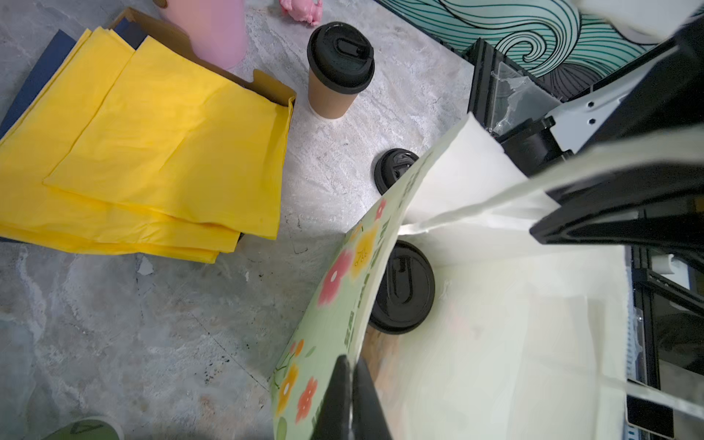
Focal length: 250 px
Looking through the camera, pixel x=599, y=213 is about 4.5 inches away.
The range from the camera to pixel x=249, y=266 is 12.8 inches.
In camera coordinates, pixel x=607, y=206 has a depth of 4.3 inches.
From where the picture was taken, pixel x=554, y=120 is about 13.0 inches away.
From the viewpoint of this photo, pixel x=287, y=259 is 13.4 inches away.
